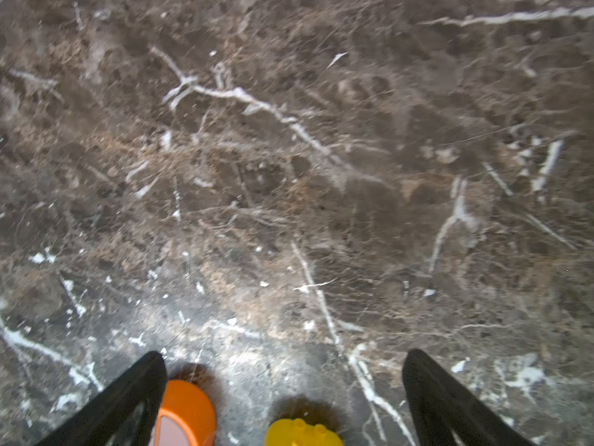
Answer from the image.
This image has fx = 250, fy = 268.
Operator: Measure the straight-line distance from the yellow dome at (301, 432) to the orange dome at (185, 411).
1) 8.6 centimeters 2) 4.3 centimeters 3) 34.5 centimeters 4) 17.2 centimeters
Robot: 1
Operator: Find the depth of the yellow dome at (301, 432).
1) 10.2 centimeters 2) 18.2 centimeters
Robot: 2
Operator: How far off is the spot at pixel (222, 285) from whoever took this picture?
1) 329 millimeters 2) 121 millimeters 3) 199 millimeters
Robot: 3
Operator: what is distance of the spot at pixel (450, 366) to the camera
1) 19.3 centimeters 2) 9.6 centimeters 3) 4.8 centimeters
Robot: 1
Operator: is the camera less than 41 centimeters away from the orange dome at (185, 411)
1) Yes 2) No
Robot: 1
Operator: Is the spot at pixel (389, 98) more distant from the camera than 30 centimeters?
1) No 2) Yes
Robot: 1
